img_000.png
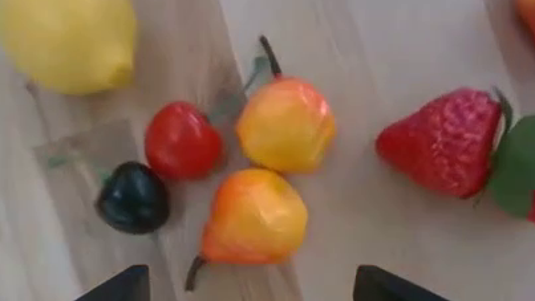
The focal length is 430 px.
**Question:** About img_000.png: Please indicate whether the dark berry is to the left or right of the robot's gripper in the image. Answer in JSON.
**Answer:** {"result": "left"}

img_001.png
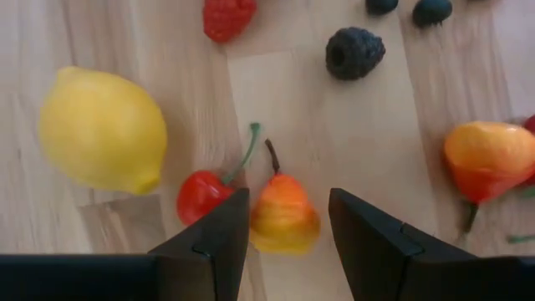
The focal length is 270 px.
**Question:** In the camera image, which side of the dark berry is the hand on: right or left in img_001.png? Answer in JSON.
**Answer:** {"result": "left"}

